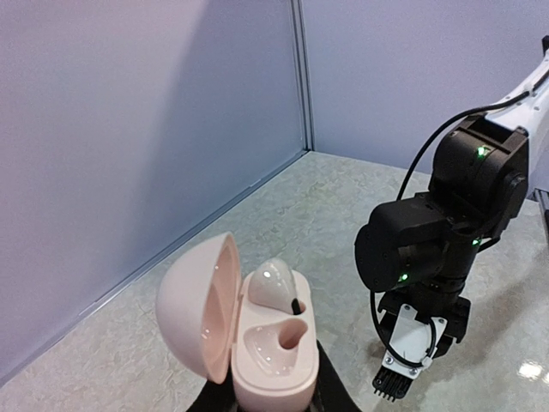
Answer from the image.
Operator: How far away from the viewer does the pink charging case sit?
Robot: Approximately 6.5 centimeters.
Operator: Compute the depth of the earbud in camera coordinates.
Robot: Roughly 7.7 centimeters from the viewpoint.
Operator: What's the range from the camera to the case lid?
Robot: I'd say 5.9 centimeters.
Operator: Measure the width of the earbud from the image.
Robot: It's about 1.3 centimeters across.
